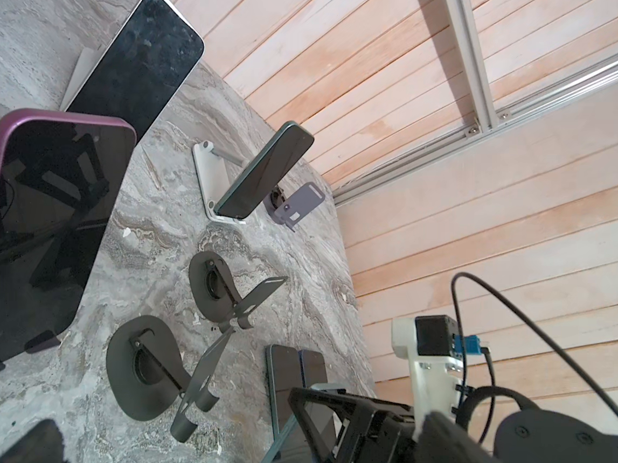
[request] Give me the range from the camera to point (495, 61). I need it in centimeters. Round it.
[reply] 79 cm
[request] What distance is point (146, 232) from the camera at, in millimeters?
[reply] 365 mm
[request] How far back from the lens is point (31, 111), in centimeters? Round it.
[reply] 13 cm
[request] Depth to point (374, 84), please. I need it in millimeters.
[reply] 770 mm
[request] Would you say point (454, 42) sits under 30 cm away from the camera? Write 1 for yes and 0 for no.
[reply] 0
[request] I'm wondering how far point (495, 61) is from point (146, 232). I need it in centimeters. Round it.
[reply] 74 cm
